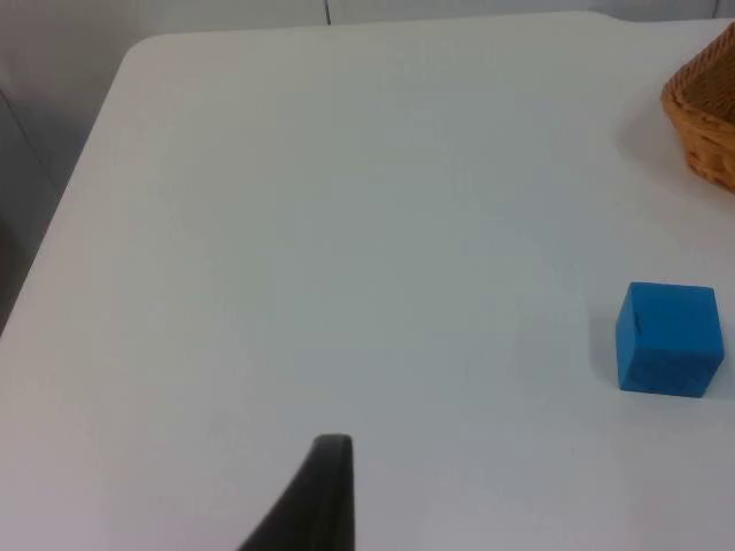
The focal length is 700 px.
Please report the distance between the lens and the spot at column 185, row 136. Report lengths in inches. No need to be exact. Maybe 25 in.
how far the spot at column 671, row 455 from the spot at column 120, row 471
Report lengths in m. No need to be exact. It comes to 0.33 m.
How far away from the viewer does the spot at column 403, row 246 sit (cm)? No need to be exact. The camera is 53 cm from the spot at column 403, row 246.
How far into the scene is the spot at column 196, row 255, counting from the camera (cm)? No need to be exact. Roughly 54 cm.
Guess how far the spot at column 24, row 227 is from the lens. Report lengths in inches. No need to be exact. Approximately 37 in.
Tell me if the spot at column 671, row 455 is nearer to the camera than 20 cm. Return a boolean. False
